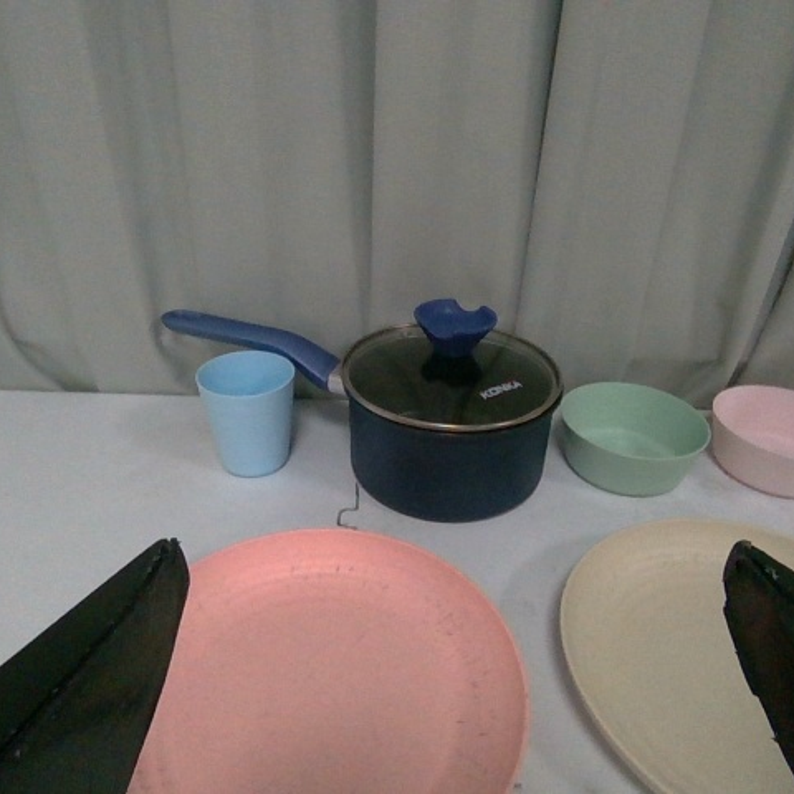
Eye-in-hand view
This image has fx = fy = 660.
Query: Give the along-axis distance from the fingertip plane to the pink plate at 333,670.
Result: approximately 177 millimeters
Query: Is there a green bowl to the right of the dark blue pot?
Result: Yes, a green bowl sits to the right of the pot.
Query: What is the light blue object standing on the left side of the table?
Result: It is a light blue cup.
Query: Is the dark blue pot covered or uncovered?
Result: The pot is covered with a glass lid.
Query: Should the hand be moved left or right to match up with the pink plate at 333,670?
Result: left
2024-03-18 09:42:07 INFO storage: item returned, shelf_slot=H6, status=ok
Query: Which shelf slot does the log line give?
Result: The log line gives shelf slot H6.
